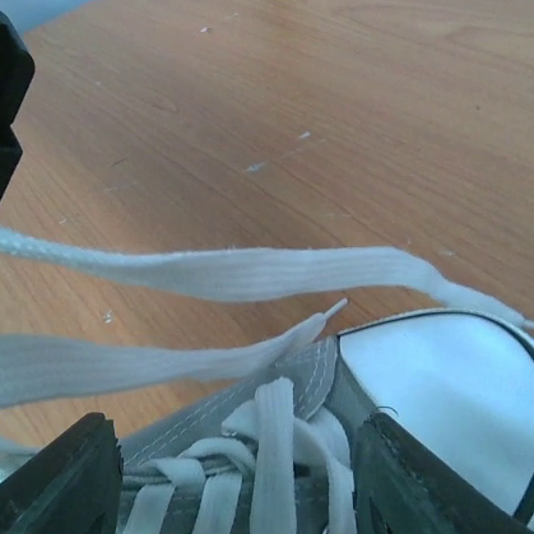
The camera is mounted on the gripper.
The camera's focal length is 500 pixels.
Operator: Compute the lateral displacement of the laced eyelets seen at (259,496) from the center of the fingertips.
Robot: Right 0.6cm.
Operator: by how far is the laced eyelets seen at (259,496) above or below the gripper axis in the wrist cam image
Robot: Down 3.0cm.
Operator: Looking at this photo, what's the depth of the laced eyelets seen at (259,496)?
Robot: 11.9cm.
